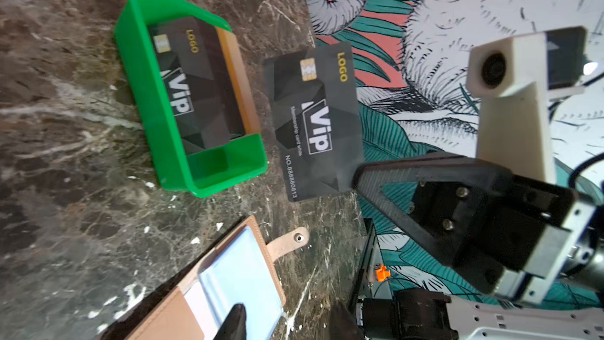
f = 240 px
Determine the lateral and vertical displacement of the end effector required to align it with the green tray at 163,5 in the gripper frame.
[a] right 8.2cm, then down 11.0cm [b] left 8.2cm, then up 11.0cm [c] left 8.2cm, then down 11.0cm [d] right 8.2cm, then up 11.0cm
[b]
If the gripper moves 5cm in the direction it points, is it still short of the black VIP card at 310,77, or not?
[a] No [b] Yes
[b]
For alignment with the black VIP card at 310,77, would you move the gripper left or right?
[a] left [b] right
[b]
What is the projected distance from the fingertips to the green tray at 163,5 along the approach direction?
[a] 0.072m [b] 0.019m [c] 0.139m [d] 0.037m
[c]
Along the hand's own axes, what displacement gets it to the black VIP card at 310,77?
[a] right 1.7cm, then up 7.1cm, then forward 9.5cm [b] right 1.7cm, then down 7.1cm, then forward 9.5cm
[a]
